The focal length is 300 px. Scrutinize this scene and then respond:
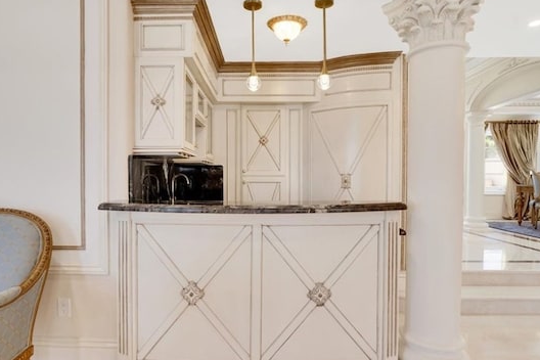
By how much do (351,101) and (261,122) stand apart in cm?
108

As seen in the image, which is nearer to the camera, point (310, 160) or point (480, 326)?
point (480, 326)

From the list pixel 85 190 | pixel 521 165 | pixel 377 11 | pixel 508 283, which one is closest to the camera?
pixel 85 190

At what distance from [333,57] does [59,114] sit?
8.93 feet

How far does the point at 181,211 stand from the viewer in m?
1.61

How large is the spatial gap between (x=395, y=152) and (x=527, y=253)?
2.49 m

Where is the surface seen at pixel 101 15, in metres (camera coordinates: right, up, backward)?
(-1.10, 1.07, -1.96)

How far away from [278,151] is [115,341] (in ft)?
8.53

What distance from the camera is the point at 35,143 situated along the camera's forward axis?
76.2 inches

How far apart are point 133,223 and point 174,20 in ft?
4.67

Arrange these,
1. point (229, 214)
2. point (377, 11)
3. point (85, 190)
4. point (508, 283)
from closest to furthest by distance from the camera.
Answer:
point (229, 214) → point (85, 190) → point (377, 11) → point (508, 283)

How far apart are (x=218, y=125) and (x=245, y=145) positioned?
0.43 metres

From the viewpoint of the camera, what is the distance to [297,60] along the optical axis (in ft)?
11.7

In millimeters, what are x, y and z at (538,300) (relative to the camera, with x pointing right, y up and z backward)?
(2418, -1087, -2842)

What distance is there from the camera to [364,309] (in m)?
1.74

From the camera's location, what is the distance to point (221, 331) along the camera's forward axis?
1.70m

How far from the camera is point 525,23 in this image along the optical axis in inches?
113

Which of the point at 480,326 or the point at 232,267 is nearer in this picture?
the point at 232,267

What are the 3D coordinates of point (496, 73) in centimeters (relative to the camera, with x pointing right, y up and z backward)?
(396, 187, -556)

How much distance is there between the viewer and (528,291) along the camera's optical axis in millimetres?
2982

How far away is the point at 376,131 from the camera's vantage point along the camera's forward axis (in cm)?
335

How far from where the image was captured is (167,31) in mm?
2111

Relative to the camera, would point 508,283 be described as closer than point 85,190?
No
